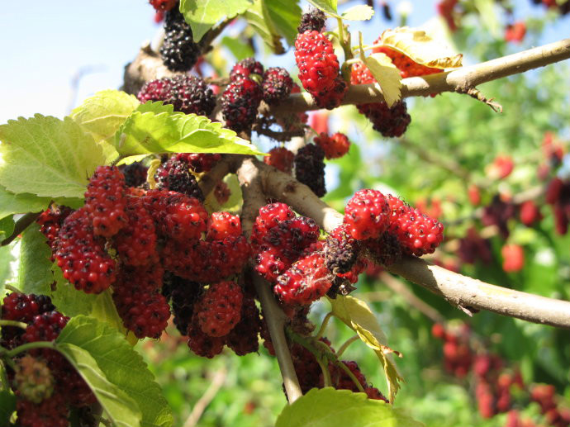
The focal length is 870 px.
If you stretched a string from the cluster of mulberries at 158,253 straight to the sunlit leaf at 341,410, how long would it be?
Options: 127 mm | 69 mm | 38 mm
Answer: 69 mm
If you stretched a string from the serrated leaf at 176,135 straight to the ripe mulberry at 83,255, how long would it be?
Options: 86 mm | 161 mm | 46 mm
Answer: 46 mm
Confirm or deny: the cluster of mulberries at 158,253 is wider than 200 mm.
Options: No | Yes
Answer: No
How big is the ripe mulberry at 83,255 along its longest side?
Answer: 22 mm
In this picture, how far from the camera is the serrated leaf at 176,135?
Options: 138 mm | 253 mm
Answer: 253 mm
